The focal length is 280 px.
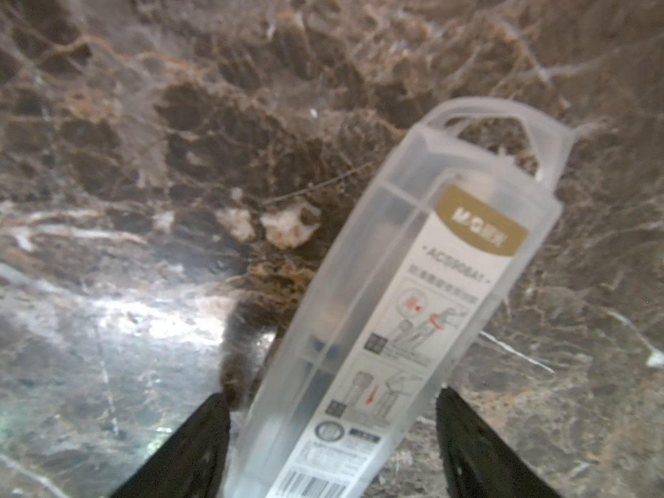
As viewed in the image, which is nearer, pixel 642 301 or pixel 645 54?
pixel 645 54

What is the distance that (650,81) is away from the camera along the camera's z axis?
2.94 inches

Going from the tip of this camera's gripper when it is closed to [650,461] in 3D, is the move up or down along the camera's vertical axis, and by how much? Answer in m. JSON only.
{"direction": "down", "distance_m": 0.037}

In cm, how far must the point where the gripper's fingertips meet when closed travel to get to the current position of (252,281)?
4.9

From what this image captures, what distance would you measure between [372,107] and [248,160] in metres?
0.035

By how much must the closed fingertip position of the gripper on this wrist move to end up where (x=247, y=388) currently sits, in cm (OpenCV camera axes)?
(-3.0, -0.5, 0.2)

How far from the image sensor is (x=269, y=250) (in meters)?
0.083

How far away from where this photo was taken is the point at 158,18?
0.064 m

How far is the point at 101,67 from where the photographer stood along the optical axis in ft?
0.217

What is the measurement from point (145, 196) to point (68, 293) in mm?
39

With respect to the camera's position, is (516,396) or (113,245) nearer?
(113,245)

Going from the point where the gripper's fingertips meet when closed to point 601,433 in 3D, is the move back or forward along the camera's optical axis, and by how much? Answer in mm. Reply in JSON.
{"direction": "forward", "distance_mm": 20}

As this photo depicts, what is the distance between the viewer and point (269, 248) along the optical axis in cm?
8.3

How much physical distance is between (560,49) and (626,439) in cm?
14.6

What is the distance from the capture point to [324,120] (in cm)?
7.3

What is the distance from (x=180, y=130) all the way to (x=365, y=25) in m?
0.052

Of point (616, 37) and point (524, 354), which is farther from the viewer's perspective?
point (524, 354)

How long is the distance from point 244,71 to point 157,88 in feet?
0.071

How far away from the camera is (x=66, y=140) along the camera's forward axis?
70 millimetres

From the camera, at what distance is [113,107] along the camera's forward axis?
6.9cm

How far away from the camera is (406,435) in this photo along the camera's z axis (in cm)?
10.9

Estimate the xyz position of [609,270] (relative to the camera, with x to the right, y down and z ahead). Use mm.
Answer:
(91, 7, 92)

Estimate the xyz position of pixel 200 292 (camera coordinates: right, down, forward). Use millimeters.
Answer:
(-40, 12, 85)

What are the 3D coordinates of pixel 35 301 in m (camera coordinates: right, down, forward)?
(-0.089, 0.015, 0.083)
